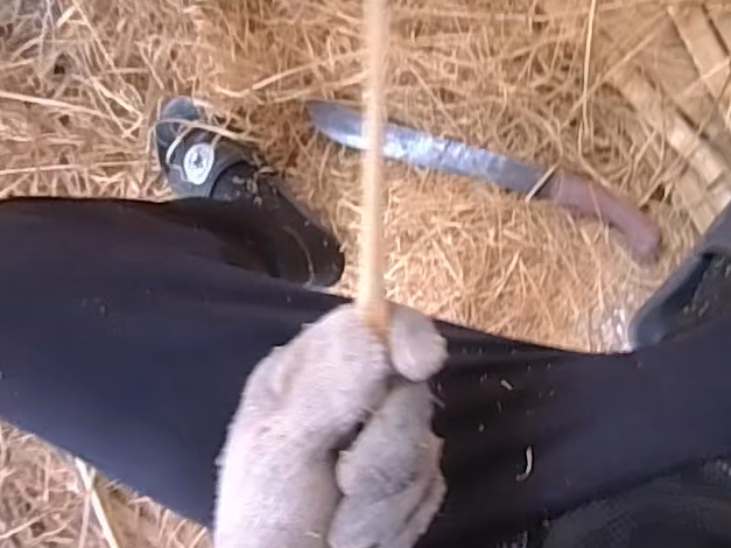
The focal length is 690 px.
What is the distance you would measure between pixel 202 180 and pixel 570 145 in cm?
40.6

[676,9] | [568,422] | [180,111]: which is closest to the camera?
[568,422]

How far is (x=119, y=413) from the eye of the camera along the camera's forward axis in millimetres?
357

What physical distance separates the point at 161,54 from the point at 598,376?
66.2 cm

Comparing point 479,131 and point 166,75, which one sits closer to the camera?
point 479,131

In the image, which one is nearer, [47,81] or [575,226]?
[575,226]

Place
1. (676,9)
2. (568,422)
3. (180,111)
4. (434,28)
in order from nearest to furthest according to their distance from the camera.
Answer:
(568,422) < (676,9) < (434,28) < (180,111)

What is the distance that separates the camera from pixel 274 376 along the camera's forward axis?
0.917ft

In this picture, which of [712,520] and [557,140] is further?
[557,140]

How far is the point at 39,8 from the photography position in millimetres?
911

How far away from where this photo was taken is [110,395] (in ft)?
1.161

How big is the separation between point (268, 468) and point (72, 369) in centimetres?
14.7

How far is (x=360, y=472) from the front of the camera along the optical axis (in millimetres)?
249

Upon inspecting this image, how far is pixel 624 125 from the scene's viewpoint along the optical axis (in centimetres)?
71.4

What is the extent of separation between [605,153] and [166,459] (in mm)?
572

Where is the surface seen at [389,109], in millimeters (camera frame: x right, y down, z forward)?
(33, -178, 774)

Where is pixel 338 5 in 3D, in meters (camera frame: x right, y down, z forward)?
(-0.022, -0.289, 0.787)

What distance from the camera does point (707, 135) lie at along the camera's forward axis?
699mm

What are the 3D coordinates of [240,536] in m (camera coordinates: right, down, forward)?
(-0.043, 0.096, 0.257)

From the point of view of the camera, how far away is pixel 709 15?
658 mm

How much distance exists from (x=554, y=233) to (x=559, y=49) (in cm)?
19.4

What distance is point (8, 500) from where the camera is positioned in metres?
0.905

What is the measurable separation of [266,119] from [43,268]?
1.657 feet
